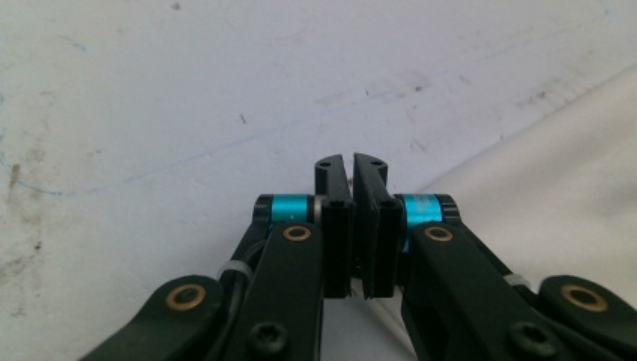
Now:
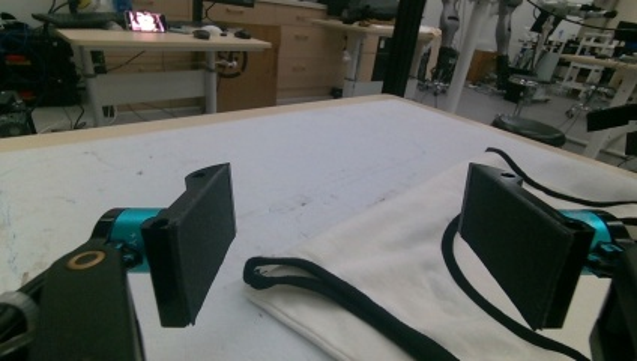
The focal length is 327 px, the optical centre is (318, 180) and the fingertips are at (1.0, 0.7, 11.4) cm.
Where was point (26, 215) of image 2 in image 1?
[18, 64]
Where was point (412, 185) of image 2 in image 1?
[589, 76]
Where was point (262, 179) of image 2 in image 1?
[354, 37]
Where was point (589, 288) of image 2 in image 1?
out of view
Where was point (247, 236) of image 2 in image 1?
[332, 138]
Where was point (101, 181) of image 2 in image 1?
[121, 15]
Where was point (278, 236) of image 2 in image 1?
[380, 143]
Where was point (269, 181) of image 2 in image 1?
[366, 41]
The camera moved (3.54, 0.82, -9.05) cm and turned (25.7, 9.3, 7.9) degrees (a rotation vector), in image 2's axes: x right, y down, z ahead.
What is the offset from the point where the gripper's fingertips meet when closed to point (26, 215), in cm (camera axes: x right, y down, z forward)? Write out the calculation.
Match in image 1: (18, 64)
Lens distortion: small
Corrected for the turn = (18, 64) rotated by (-25.7, -9.3, -7.9) degrees = (-90, 261)
Parallax in x = -90 - 26 = -116 px
Pixels from centre = -90 - 318 = -408 px
Depth = (focal length × move right - pixels from centre × move ahead) / parallax = (327 × 3.54 - (-408) × (-9.05)) / (-116) = (1157.58 - 3692.4) / (-116) = -2534.82 / (-116) = 21.9 cm
Right of the camera ≈ -19.8 cm
Down from the camera ≈ 2.4 cm
Offset = (right, down, depth) - fingertips = (-19.8, 2.4, 21.9) - (1.0, 0.7, 11.4) = (-20.8, 1.7, 10.5) cm
Between the fingers? no
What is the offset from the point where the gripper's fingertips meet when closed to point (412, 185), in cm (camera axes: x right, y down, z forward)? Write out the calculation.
Match in image 1: (589, 76)
Lens distortion: small
Corrected for the turn = (589, 76) rotated by (-25.7, -9.3, -7.9) degrees = (494, 202)
Parallax in x = 494 - 412 = 82 px
Pixels from centre = 494 - 318 = 176 px
Depth = (focal length × move right - pixels from centre × move ahead) / parallax = (327 × 3.54 - 176 × (-9.05)) / 82 = (1157.58 - (-1592.8)) / 82 = 2750.38 / 82 = 33.5 cm
Right of the camera = (x - centre x) × depth / focal length = (412 - 318) × 33.5 / 327 = 9.6 cm
Down from the camera = (y - centre y) × depth / focal length = (185 - 180) × 33.5 / 327 = 0.5 cm
Offset = (right, down, depth) - fingertips = (9.6, 0.5, 33.5) - (1.0, 0.7, 11.4) = (8.6, -0.2, 22.1) cm
Between the fingers? no
